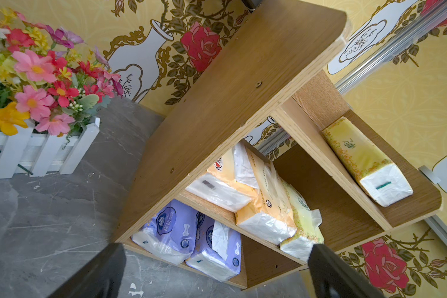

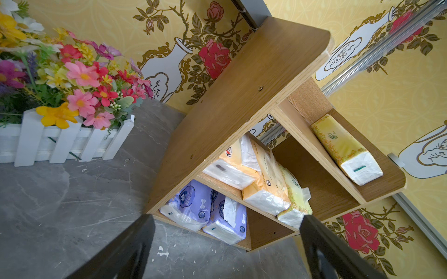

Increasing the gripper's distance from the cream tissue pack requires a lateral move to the left.
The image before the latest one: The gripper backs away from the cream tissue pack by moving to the left.
